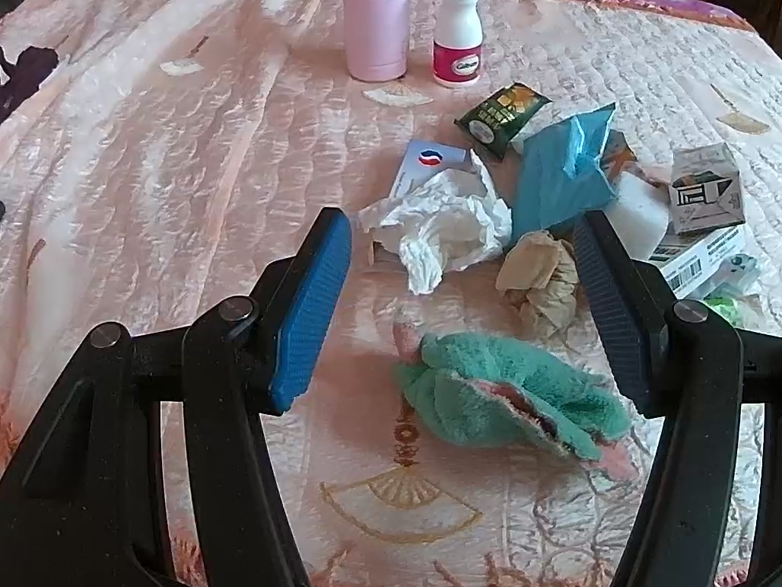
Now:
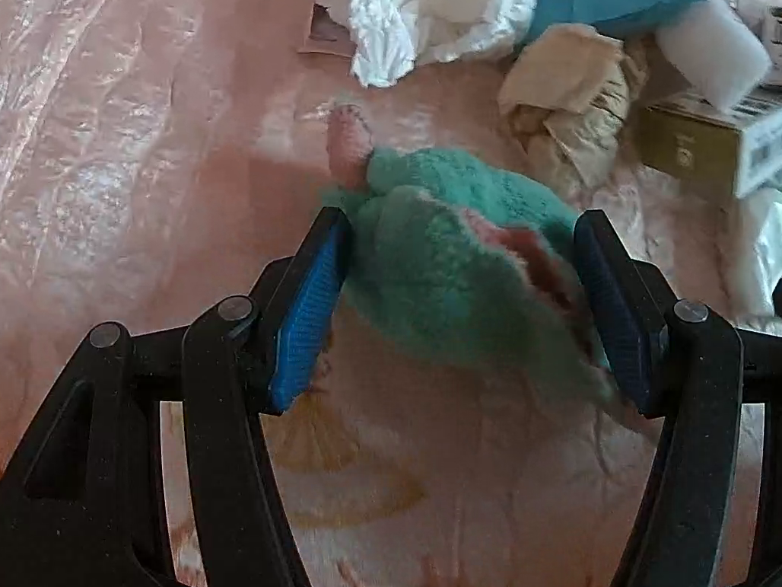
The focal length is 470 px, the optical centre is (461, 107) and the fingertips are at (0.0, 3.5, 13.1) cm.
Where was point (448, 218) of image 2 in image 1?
[468, 388]
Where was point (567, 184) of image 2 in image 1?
[545, 329]
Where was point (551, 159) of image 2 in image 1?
[533, 316]
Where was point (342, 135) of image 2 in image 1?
[403, 338]
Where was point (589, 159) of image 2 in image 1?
[556, 312]
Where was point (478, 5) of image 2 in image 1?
[475, 232]
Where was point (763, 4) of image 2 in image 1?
[678, 169]
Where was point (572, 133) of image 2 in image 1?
[543, 299]
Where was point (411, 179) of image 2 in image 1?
[446, 364]
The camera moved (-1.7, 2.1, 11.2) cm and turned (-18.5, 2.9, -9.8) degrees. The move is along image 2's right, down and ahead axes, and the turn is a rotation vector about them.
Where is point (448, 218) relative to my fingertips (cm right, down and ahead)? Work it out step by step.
Match in image 1: (468, 388)
Lens distortion: too large to triangulate
Depth by eye ≈ 10.2 cm
Right of the camera = (x − centre x) × depth ÷ focal length = (448 − 461) × 10.2 ÷ 470 = -0.3 cm
Down from the camera = (y − centre y) × depth ÷ focal length = (218 − 107) × 10.2 ÷ 470 = 2.4 cm
From the fingertips = (right, down, depth) − fingertips = (-0.3, 2.4, 10.2) − (0.0, 3.5, 13.1) = (-0.3, -1.1, -2.9) cm
Is that point where the fingertips would close? maybe
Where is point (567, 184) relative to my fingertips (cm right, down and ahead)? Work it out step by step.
Match in image 1: (545, 329)
Lens distortion: large, but it has little effect on this depth
Without the rotation = (545, 329) rotated by (18.5, -2.9, 9.8) degrees = (491, 171)
Disparity in x = 491 − 567 = -76 px
Pixels from centre = 491 − 461 = 30 px
Depth = (focal length × move right − pixels from centre × move ahead) ÷ disparity = (470 × (-1.7) − 30 × 11.2) ÷ (-76) = (-799 − 336) ÷ (-76) = -1135 ÷ (-76) = 14.9 cm
Right of the camera = (x − centre x) × depth ÷ focal length = (567 − 461) × 14.9 ÷ 470 = 3.4 cm
Down from the camera = (y − centre y) × depth ÷ focal length = (184 − 107) × 14.9 ÷ 470 = 2.4 cm
From the fingertips = (right, down, depth) − fingertips = (3.4, 2.4, 14.9) − (0.0, 3.5, 13.1) = (3.4, -1.1, 1.8) cm
Is that point where the fingertips would close? no
